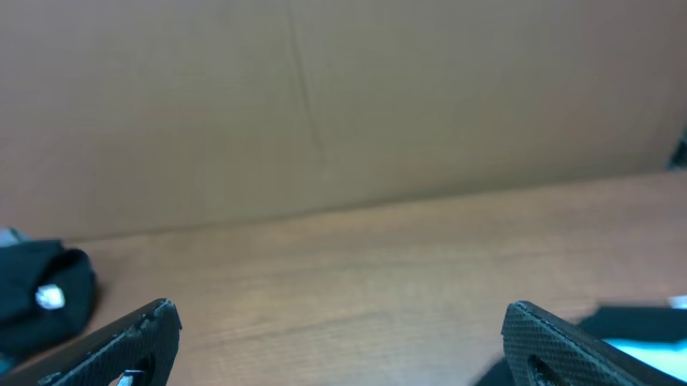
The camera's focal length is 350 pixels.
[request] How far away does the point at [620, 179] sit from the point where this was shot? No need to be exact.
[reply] 62 centimeters.
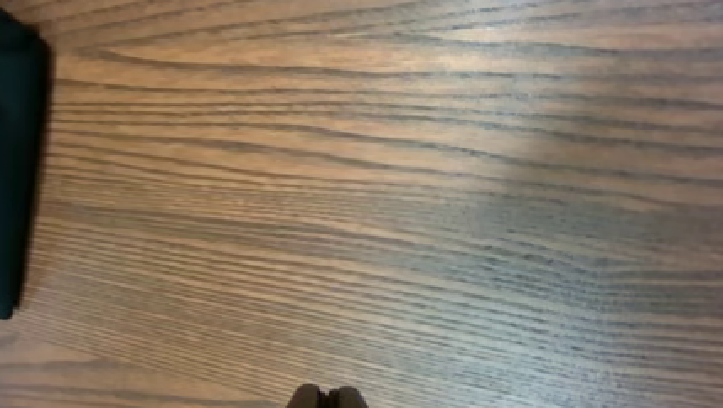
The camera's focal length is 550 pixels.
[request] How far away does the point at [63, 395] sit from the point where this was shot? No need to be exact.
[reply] 31 centimeters.
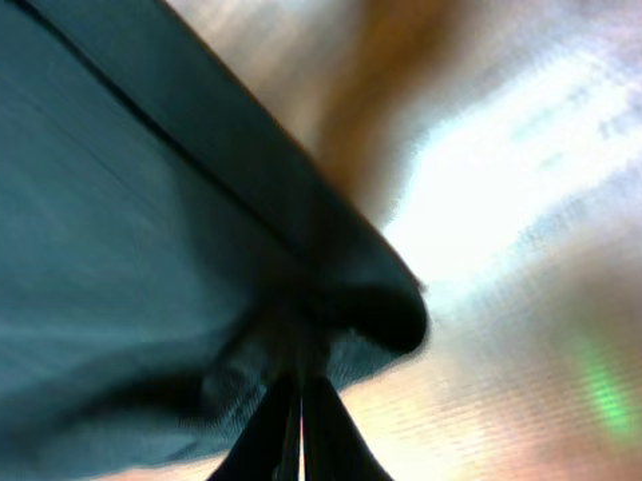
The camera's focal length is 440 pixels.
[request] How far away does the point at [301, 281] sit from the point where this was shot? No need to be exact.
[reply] 9 centimeters.
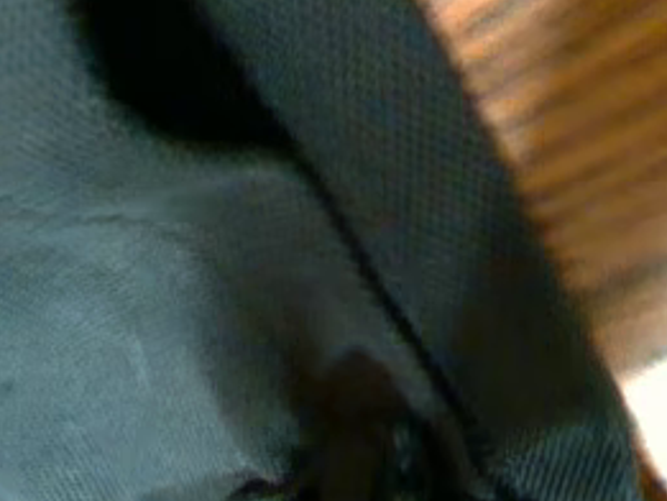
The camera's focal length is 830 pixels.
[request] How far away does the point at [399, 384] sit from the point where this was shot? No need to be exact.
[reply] 8 centimeters.
